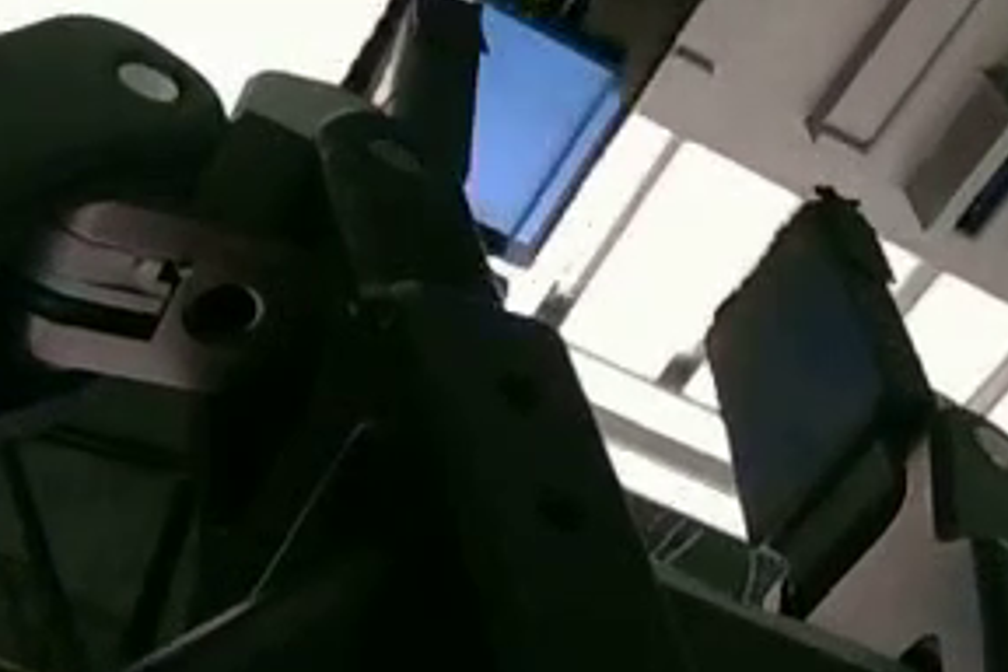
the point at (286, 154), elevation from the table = 215 mm
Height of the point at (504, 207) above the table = 160 mm
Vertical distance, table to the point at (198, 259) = 227 mm
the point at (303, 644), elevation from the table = 261 mm
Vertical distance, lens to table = 316 mm
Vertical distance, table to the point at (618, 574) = 257 mm
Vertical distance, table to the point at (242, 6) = 0 mm
